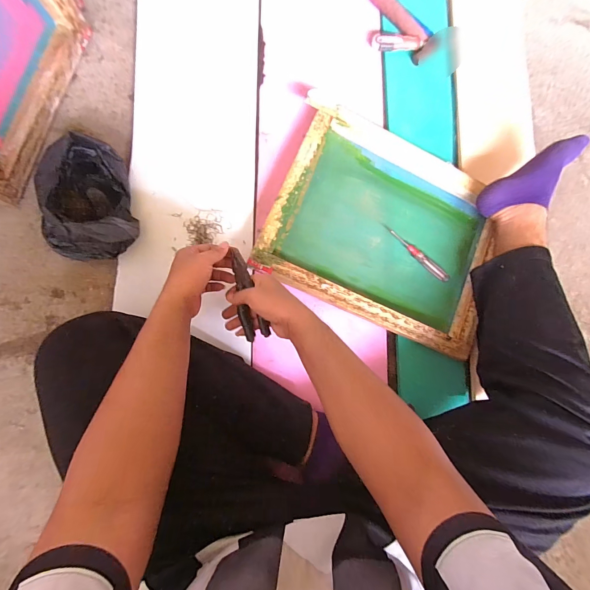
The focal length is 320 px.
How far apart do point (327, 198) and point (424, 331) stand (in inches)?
12.71

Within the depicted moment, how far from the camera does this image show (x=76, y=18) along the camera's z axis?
0.560 meters

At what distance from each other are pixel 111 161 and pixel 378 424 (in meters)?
0.584

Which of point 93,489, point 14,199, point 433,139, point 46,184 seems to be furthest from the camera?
point 433,139

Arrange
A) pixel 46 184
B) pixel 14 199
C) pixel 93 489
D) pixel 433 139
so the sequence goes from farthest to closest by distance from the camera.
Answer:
pixel 433 139 > pixel 14 199 > pixel 46 184 > pixel 93 489

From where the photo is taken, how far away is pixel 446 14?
725 mm

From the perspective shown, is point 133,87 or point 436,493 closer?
point 436,493

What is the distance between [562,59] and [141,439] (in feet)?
3.847

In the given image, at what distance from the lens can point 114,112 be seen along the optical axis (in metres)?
0.595

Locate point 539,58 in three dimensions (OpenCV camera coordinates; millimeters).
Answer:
(588, -569, 761)

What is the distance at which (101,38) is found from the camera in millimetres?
603

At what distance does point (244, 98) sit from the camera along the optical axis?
0.637 m

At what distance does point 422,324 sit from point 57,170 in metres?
0.673

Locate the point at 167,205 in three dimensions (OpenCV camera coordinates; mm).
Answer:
(-238, -167, 594)

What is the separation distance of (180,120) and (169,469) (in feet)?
1.979

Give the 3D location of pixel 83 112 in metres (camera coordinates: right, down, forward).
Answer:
(-0.392, -0.338, 0.587)

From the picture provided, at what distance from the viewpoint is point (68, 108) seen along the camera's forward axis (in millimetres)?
580

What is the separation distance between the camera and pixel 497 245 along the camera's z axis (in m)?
0.638

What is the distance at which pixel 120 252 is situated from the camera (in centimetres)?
53.9

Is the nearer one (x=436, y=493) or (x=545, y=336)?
(x=436, y=493)

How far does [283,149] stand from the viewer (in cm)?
63.9

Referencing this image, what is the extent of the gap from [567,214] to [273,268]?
2.304 feet

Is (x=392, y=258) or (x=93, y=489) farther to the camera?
(x=392, y=258)
